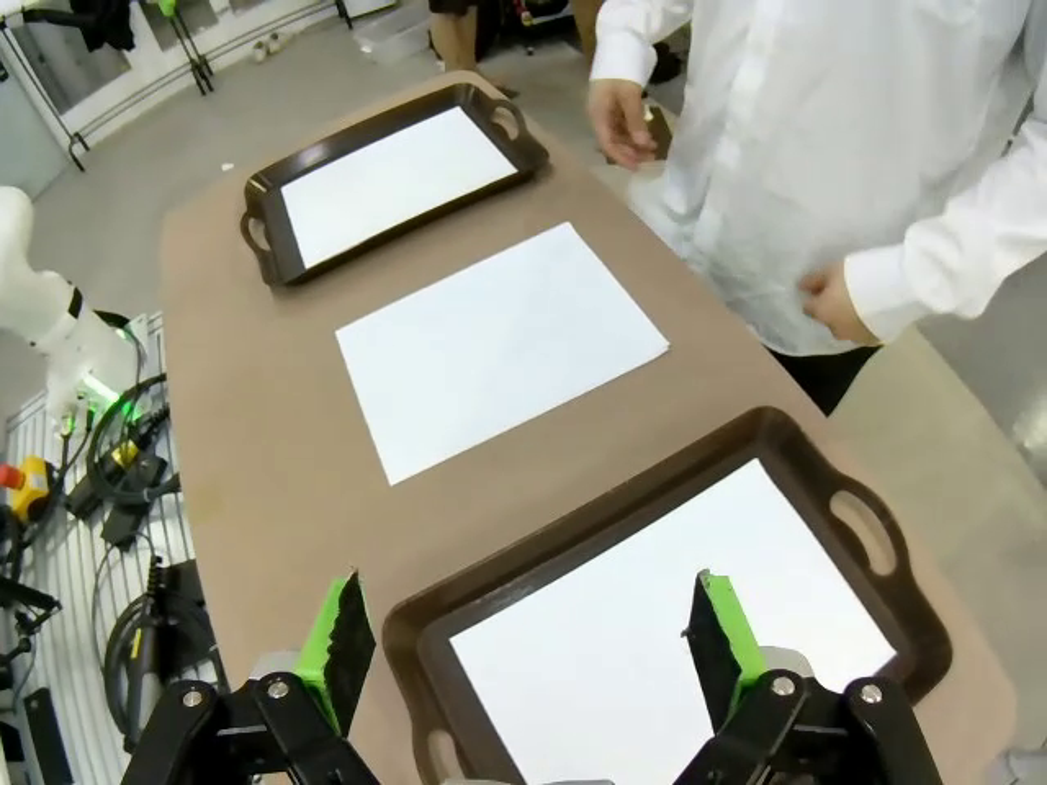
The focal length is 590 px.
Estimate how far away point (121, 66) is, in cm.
290.9
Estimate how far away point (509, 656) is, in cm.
43.5
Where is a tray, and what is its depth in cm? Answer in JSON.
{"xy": [267, 229], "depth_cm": 74.4}
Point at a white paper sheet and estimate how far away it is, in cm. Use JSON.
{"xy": [525, 331], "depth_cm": 59.7}
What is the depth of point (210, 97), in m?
3.11
